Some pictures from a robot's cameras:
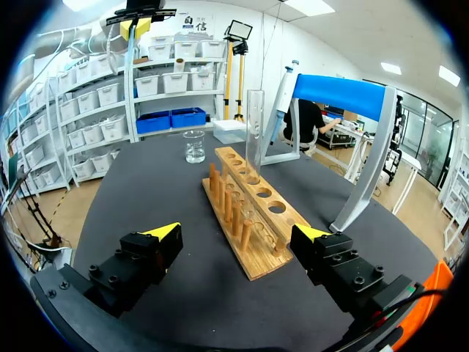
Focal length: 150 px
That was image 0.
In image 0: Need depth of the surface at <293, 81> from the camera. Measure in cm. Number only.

31

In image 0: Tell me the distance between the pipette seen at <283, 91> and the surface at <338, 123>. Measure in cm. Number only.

167

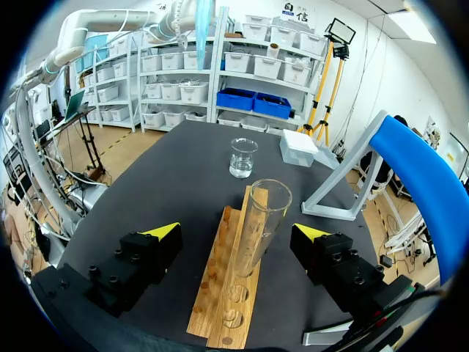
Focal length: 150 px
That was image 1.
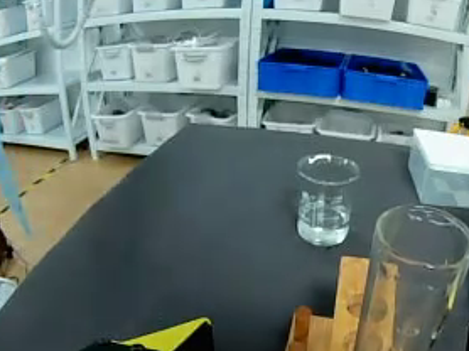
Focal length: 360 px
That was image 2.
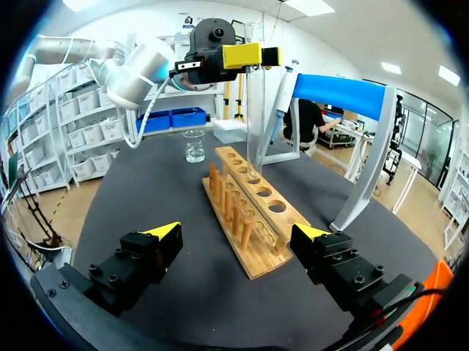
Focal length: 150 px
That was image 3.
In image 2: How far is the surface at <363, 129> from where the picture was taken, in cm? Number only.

190

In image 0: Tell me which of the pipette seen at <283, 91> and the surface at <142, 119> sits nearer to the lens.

pipette seen at <283, 91>

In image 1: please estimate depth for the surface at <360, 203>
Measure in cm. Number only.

28

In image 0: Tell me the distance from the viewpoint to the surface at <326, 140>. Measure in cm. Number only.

288

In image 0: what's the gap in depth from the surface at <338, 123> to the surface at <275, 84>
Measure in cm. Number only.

97

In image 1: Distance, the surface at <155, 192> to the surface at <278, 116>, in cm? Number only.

160

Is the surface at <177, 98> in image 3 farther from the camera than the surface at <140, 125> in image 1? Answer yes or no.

No

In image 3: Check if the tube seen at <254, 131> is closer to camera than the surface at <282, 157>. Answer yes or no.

Yes

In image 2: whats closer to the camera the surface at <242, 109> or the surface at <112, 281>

surface at <112, 281>

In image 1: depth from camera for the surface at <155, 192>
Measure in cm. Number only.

31

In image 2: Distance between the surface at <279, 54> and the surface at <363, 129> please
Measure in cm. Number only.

68

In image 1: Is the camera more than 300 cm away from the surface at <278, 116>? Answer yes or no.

No

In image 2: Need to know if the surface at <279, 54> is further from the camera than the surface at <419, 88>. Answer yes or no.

Yes

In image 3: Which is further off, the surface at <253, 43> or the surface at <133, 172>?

surface at <133, 172>

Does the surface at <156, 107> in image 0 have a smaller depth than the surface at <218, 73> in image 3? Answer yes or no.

No

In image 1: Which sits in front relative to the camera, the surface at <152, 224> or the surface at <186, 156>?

surface at <152, 224>

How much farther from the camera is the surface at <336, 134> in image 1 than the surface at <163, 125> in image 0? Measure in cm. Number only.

50

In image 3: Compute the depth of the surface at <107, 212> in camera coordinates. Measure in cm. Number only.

24

